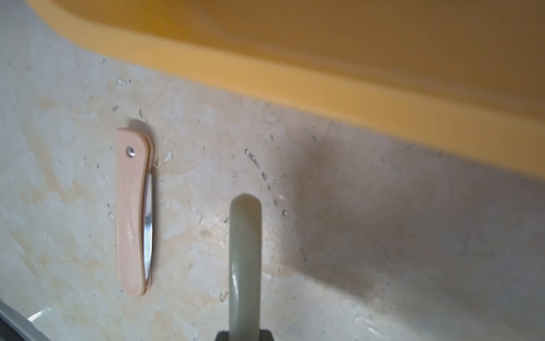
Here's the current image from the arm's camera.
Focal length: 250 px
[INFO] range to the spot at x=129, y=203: 5.3 inches.
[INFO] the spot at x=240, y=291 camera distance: 3.0 inches.
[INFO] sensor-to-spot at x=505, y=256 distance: 3.7 inches.
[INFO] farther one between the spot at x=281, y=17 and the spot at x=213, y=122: The spot at x=213, y=122.
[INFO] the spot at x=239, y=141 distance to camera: 4.6 inches.
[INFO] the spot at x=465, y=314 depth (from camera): 3.9 inches.
